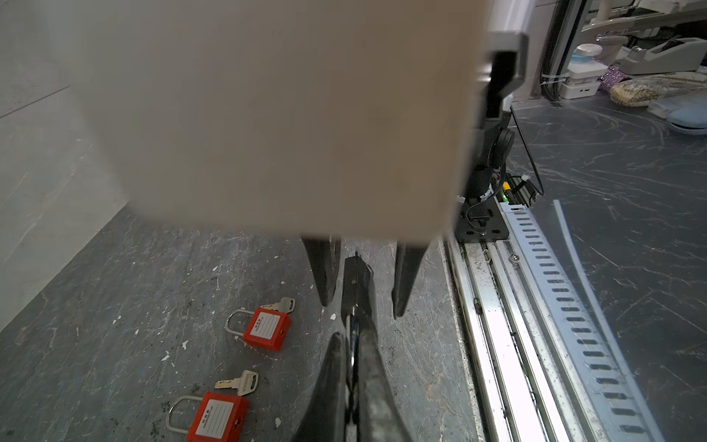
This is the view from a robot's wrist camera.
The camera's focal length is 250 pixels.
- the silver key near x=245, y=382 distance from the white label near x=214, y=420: 4 cm
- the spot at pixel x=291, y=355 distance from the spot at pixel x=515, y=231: 34 cm
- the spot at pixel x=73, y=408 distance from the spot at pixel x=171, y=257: 21 cm
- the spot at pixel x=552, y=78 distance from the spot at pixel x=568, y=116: 11 cm
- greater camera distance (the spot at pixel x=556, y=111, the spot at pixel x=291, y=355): the spot at pixel x=556, y=111
